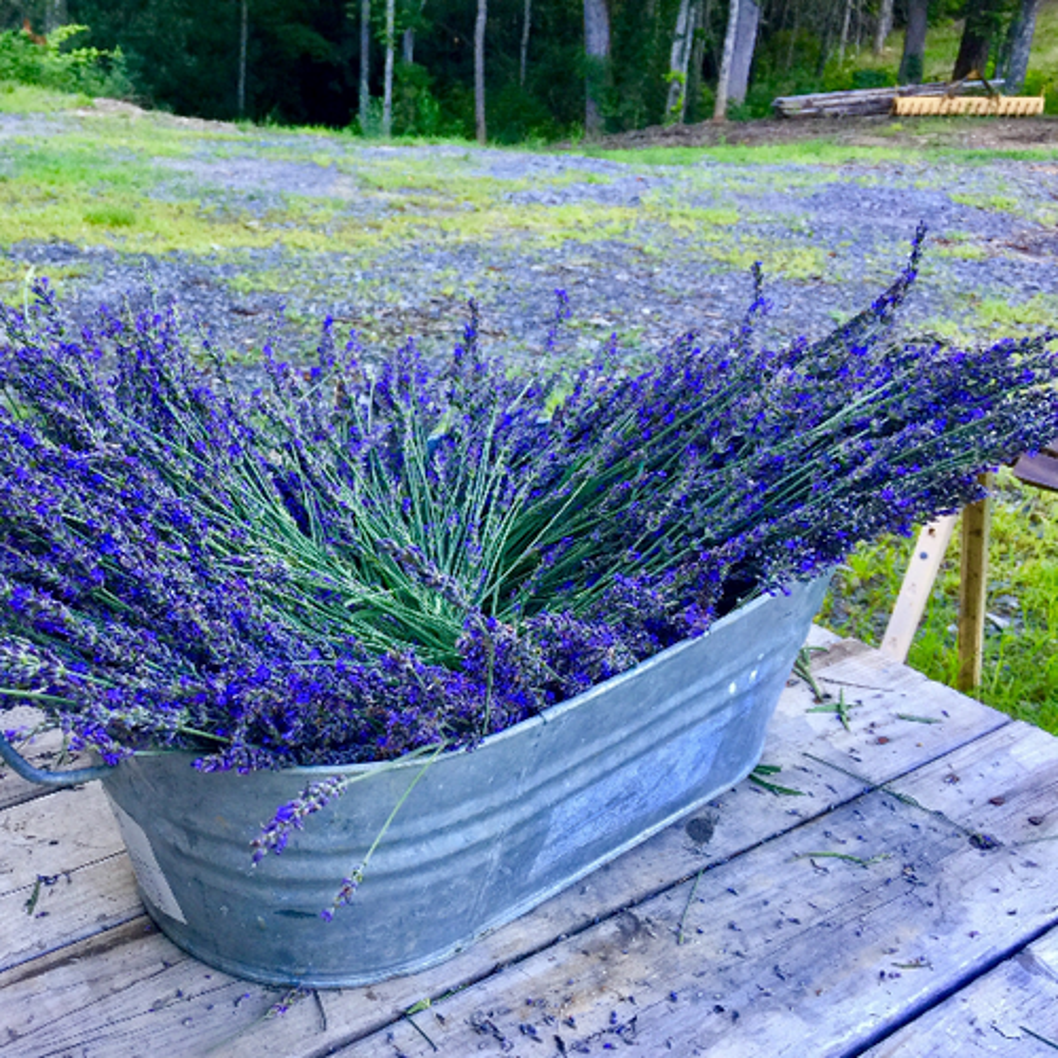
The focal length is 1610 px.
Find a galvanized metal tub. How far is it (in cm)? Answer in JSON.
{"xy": [453, 817], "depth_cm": 113.0}
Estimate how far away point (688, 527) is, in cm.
116.4
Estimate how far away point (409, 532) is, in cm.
118.6
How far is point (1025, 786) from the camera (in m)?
1.240
